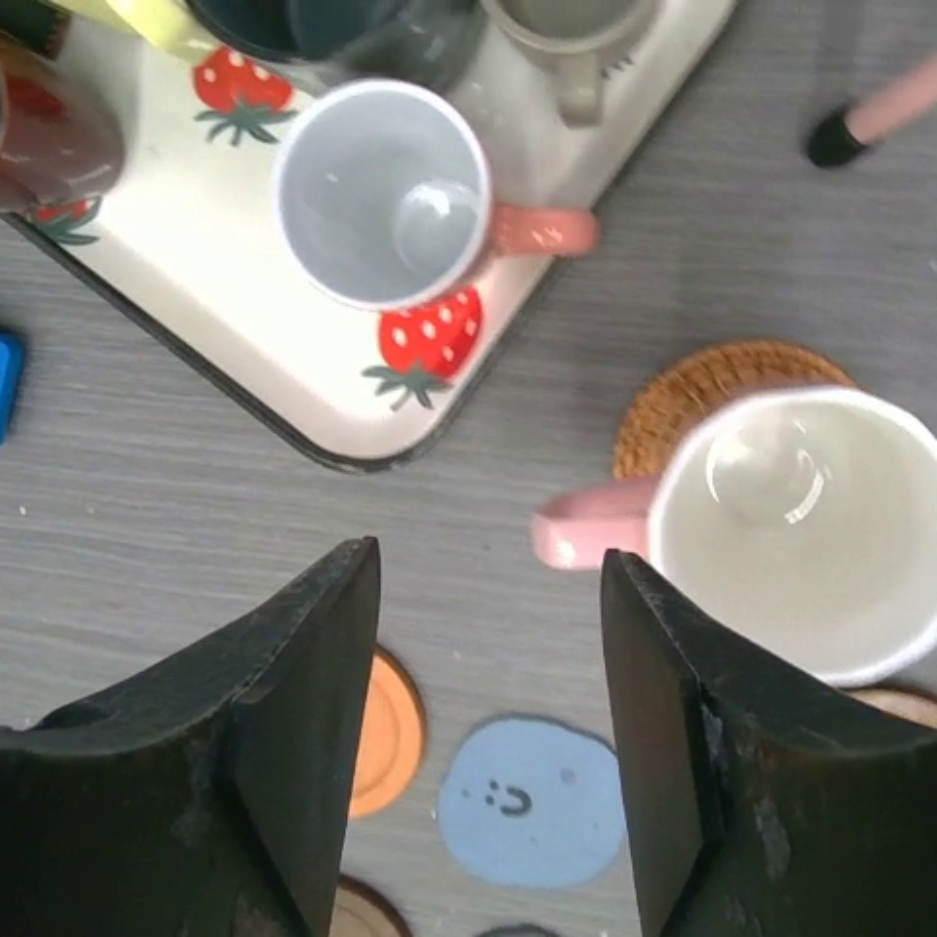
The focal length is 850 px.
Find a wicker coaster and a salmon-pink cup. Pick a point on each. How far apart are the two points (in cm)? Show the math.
Wicker coaster: pixel (733, 369), depth ≈ 32.9 cm
Salmon-pink cup: pixel (393, 219), depth ≈ 33.4 cm
Difference in the image plane ≈ 14.6 cm
Depth difference = 33.4 − 32.9 = 0.5 cm
Total distance = √(difference in the image plane² + depth difference²) = √(14.6² + 0.5²) = 14.6 cm
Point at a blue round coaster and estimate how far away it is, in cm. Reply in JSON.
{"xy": [531, 814], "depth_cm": 37.6}
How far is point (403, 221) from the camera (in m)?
0.338
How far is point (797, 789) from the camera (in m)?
0.051
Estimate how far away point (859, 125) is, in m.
0.283
